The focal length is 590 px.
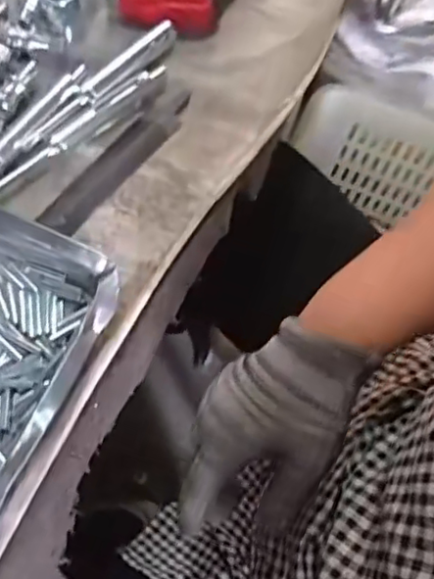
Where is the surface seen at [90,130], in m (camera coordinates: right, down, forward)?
(-0.092, -0.108, 0.434)

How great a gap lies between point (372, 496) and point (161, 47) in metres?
0.35

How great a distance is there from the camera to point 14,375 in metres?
0.34

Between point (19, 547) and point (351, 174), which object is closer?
point (19, 547)

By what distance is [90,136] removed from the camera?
1.430 ft

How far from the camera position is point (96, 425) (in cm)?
34.6

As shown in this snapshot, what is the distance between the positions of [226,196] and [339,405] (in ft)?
0.55

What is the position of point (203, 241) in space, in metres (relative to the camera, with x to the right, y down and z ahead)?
(-0.011, -0.029, 0.404)

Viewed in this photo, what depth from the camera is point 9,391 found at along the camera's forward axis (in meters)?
0.34

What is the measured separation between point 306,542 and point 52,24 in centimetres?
41.6

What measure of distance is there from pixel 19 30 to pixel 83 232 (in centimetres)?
16.9

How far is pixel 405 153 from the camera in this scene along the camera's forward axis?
3.091 feet

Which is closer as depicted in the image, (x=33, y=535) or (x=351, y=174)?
(x=33, y=535)

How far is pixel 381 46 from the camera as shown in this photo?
2.655 feet

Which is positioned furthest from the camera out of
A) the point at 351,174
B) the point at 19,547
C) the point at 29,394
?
the point at 351,174

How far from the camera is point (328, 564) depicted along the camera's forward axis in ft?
0.97

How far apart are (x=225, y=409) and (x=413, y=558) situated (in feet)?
0.40

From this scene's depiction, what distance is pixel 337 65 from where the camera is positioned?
888 millimetres

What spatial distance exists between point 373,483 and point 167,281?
6.84 inches

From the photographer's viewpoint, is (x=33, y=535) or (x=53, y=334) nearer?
(x=33, y=535)

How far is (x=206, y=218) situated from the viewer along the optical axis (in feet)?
1.33

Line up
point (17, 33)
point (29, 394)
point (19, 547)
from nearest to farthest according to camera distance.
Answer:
point (19, 547) < point (29, 394) < point (17, 33)

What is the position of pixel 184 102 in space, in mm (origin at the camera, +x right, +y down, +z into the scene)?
(-27, -129, 457)
